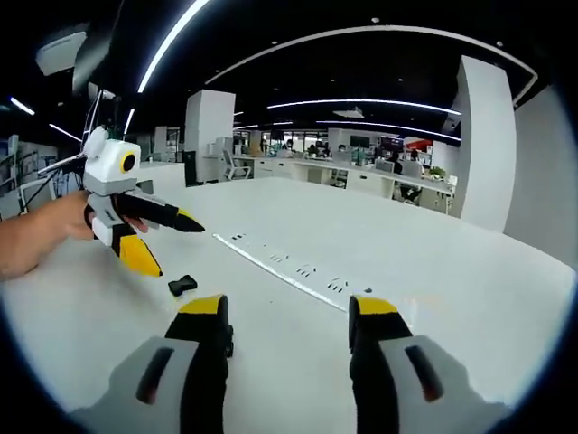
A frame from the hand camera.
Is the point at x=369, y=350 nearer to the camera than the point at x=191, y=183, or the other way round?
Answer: The point at x=369, y=350.
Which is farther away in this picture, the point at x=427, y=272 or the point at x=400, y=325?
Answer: The point at x=427, y=272.
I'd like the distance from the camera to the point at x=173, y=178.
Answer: About 174.2cm.
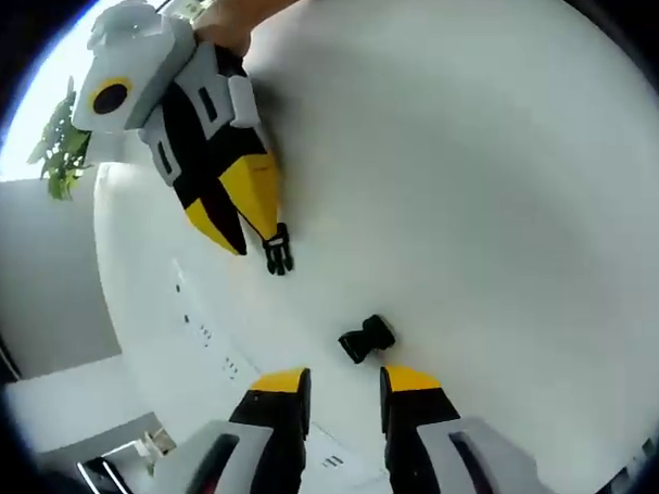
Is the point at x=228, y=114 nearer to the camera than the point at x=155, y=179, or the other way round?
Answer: The point at x=228, y=114.
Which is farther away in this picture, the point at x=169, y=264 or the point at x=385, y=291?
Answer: The point at x=169, y=264.
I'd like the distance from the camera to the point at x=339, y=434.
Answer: About 13.6cm.
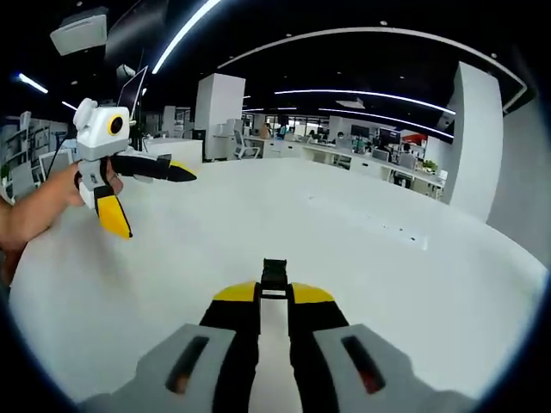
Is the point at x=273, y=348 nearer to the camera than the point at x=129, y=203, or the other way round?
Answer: The point at x=273, y=348.
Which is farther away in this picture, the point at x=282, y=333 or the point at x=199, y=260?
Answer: The point at x=199, y=260.
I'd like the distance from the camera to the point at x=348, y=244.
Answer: About 22.5cm.
